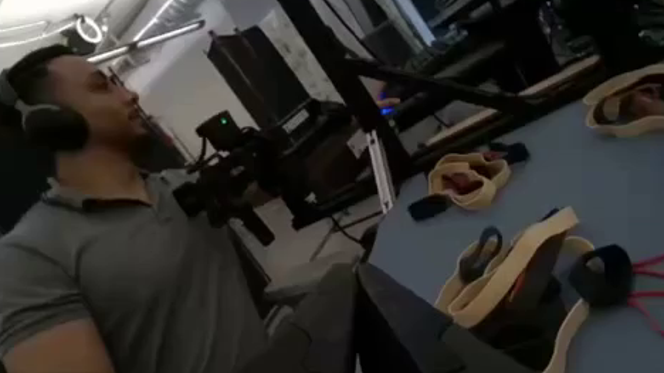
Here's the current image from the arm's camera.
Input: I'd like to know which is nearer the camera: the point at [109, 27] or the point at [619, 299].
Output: the point at [619, 299]
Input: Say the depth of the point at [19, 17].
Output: 348 centimeters
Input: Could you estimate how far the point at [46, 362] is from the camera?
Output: 50 centimeters
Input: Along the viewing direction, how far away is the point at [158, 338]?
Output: 61 centimeters
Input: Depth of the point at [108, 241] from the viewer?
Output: 62 centimeters
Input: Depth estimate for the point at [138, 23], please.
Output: 413 centimeters
